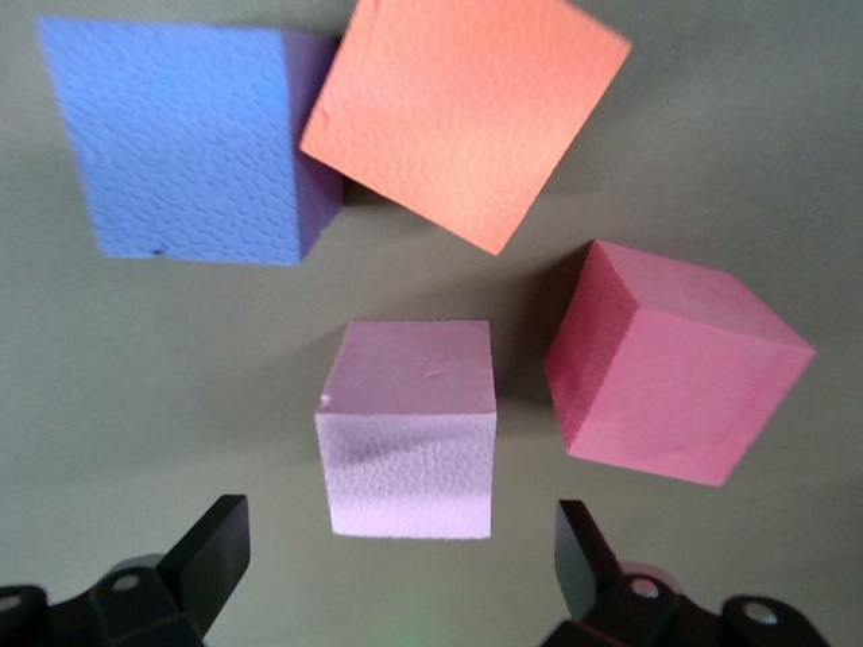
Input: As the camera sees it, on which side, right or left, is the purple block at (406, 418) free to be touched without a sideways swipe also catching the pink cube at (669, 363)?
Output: left
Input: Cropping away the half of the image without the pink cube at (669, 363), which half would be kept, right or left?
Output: right
